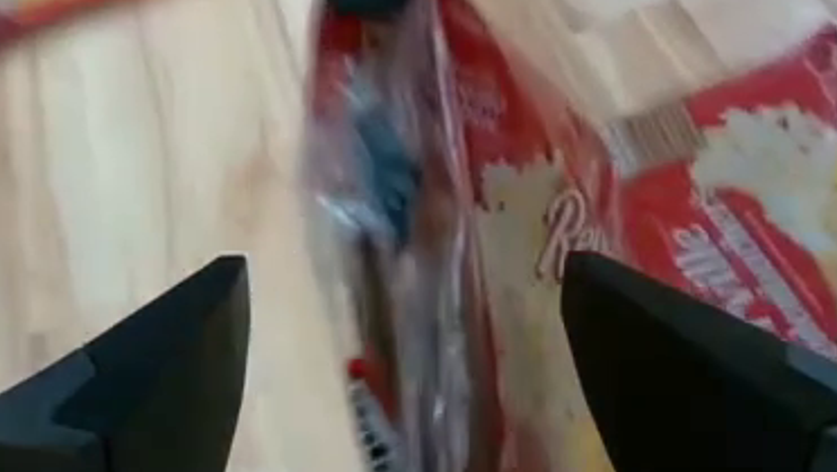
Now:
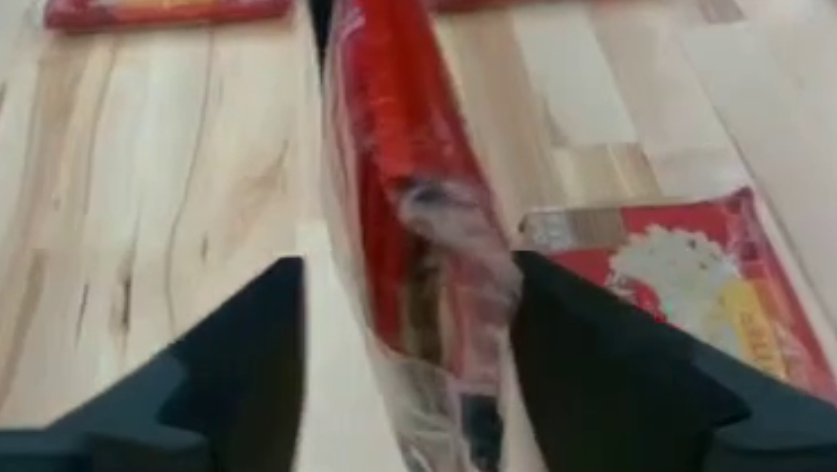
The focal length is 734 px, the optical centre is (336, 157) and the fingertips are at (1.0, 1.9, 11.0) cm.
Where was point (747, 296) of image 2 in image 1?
out of view
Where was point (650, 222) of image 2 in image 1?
[724, 107]
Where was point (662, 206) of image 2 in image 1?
[732, 82]
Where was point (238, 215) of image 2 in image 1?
[237, 224]
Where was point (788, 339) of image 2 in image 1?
out of view
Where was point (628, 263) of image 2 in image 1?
[711, 170]
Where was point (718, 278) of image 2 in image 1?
[826, 159]
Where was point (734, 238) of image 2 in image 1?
[833, 100]
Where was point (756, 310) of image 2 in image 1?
out of view
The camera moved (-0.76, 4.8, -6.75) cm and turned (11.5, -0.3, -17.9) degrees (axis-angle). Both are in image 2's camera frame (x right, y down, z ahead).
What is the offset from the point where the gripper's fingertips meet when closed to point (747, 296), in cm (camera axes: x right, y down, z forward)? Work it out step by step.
In image 1: out of view, so can't triangulate
Depth ≈ 29.2 cm
Right of the camera ≈ 16.6 cm
Down from the camera ≈ 5.6 cm
Offset = (right, down, depth) - fingertips = (16.6, 5.6, 29.2) - (1.0, 1.9, 11.0) = (15.6, 3.7, 18.2) cm
Between the fingers? no
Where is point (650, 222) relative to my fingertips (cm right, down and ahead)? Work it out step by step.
In image 1: (724, 107)
Lens distortion: small
With the camera's turn undone = (724, 107) rotated by (-11.5, 0.3, 17.9) degrees = (711, 379)
Shift in y = 379 - 222 = 157 px
Pixels from centre = 379 - 157 = 222 px
Depth = (focal length × move down - pixels from centre × move ahead) / shift = (734 × 4.8 - 222 × (-6.75)) / 157 = (3523.2 - (-1498.5)) / 157 = 5021.7 / 157 = 32.0 cm
Right of the camera = (x - centre x) × depth / focal length = (650 - 336) × 32.0 / 734 = 13.7 cm
Down from the camera = (y - centre y) × depth / focal length = (222 - 157) × 32.0 / 734 = 2.8 cm
Offset = (right, down, depth) - fingertips = (13.7, 2.8, 32.0) - (1.0, 1.9, 11.0) = (12.7, 0.9, 21.0) cm
Between the fingers? no
